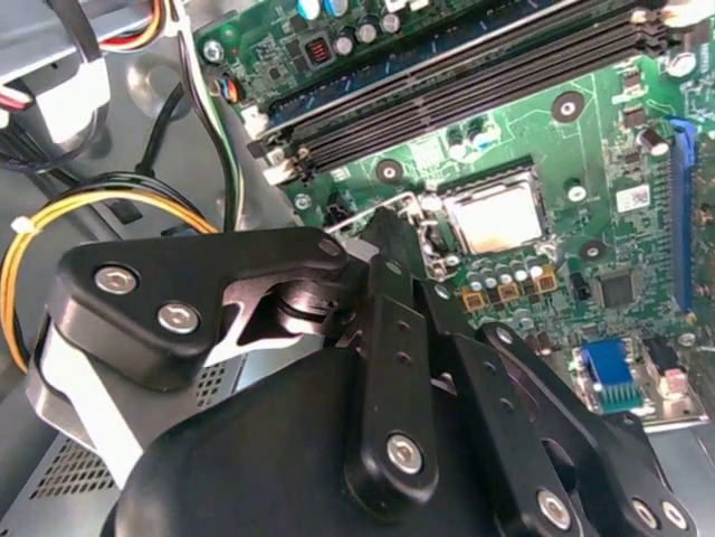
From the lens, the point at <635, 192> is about 7.5 in away.
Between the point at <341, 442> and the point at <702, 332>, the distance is 8.6 in.
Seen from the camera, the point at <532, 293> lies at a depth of 9.1 in.
